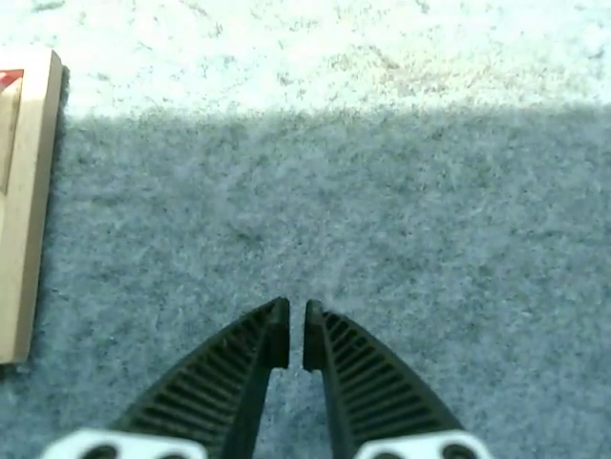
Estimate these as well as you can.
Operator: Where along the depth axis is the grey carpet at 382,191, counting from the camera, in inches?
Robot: Approximately 6 in.
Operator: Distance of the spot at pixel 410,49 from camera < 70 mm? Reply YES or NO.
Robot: NO
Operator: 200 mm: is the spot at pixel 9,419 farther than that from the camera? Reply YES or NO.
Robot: NO
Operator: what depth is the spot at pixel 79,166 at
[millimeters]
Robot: Its depth is about 166 mm.
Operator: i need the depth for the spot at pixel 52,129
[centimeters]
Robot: Somewhere near 17 cm.
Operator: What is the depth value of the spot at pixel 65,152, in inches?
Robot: Looks like 7 in.
